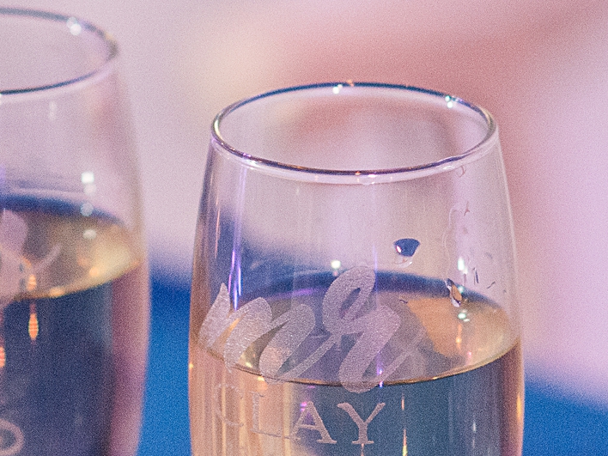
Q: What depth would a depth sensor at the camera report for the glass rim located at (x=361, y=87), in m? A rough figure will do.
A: 0.54 metres
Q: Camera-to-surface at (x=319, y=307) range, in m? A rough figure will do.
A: 0.50 metres
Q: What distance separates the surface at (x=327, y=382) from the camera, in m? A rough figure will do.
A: 0.51 metres
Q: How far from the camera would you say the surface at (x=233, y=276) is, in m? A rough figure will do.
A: 0.51 metres
